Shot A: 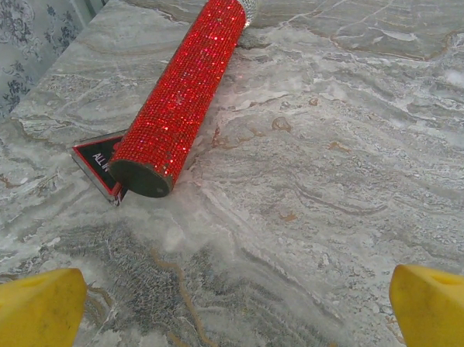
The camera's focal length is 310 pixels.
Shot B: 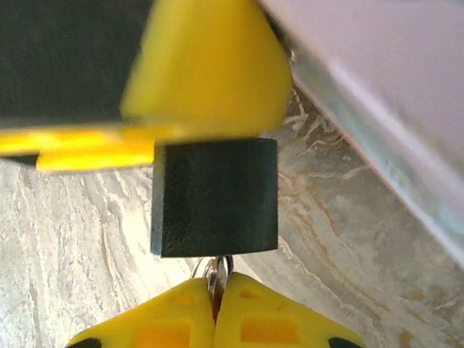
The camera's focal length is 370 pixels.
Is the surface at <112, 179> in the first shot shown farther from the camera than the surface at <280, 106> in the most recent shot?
yes
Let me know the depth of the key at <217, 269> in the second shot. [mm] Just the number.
88
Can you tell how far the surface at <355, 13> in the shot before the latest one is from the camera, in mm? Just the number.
305
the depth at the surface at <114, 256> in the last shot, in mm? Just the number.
173
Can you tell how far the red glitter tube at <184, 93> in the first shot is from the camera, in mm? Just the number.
196
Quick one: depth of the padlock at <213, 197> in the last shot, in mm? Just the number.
78
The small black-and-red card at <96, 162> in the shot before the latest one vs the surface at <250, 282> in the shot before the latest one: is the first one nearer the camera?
no
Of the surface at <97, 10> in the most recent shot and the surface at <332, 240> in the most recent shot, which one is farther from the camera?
surface at <332, 240> in the most recent shot
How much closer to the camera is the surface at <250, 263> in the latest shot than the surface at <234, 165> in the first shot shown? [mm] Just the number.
62
